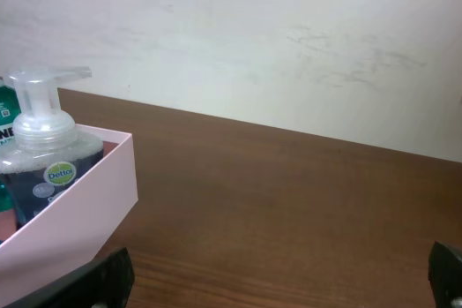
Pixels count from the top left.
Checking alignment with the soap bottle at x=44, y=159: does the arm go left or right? Left.
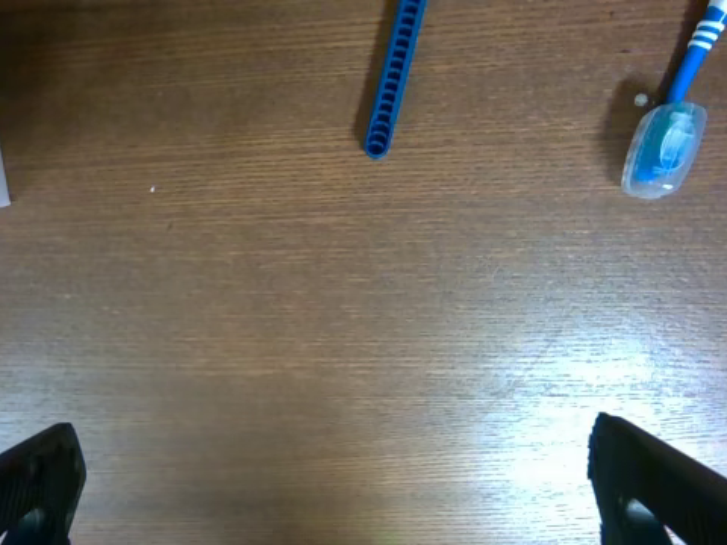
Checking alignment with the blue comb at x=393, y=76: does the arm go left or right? Right.
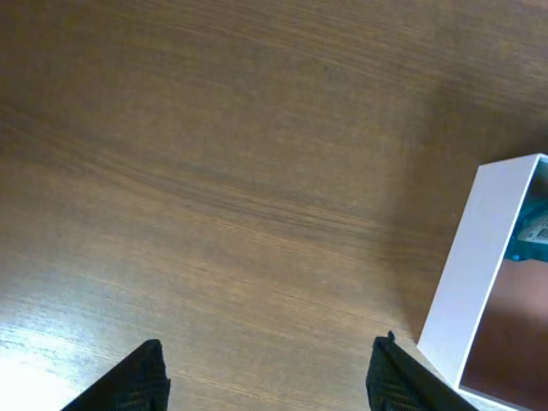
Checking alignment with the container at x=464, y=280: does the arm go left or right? Right.
